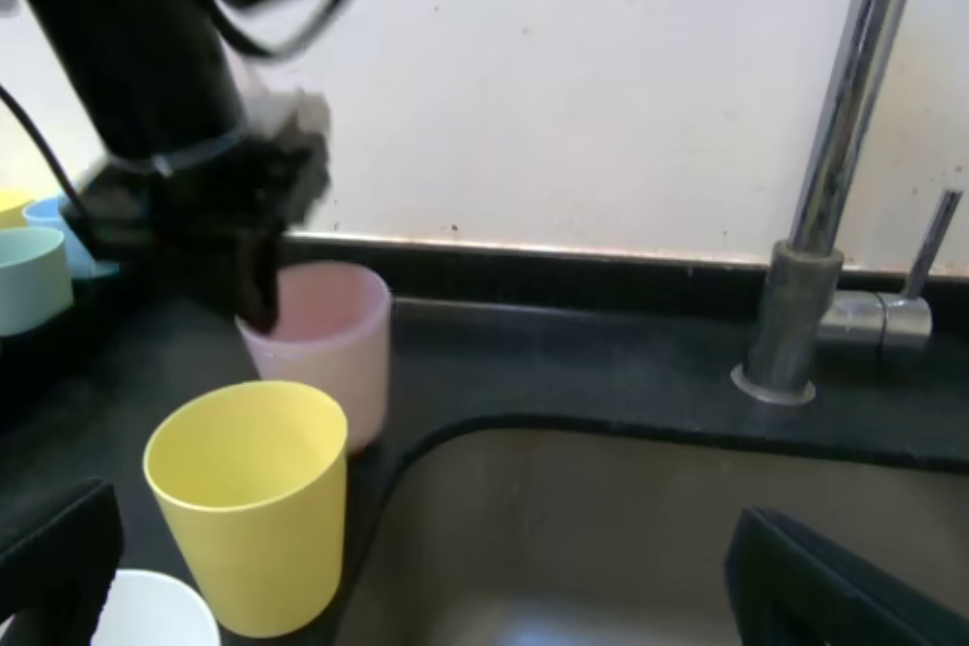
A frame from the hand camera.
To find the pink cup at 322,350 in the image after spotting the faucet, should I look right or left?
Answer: left
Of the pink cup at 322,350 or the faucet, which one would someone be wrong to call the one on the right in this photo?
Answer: the pink cup
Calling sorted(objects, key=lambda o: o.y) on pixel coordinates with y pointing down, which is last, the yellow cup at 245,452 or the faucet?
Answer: the yellow cup
